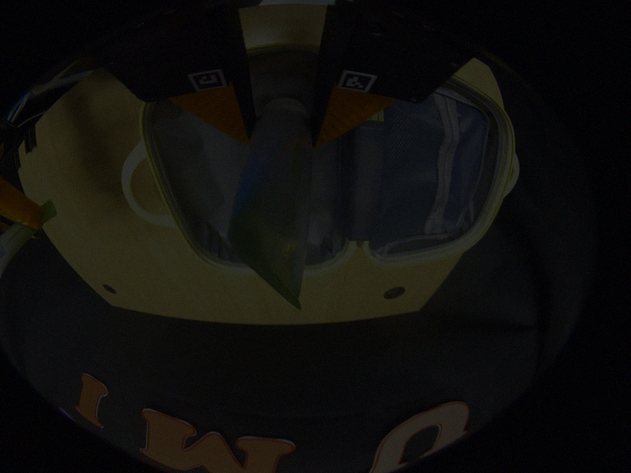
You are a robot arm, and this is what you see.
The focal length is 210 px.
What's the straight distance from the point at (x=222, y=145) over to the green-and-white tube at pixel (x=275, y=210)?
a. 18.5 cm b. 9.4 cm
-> a
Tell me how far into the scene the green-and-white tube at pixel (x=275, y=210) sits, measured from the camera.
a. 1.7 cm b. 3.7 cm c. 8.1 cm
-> c
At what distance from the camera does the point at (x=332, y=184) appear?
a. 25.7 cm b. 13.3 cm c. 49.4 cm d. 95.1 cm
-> a
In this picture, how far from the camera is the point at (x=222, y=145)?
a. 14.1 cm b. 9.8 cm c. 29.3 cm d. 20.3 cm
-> d
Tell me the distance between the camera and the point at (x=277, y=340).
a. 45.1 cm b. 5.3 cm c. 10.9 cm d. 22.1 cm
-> a
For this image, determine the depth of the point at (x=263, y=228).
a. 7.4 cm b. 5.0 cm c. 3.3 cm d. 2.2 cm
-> a
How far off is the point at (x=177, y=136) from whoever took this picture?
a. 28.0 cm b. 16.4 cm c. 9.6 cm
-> b
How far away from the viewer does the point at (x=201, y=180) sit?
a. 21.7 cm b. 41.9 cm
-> a
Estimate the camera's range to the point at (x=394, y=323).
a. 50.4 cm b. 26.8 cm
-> a
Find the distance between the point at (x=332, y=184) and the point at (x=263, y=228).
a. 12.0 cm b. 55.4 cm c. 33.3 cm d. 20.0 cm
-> d
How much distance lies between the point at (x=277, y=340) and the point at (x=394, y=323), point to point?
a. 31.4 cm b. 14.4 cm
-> a
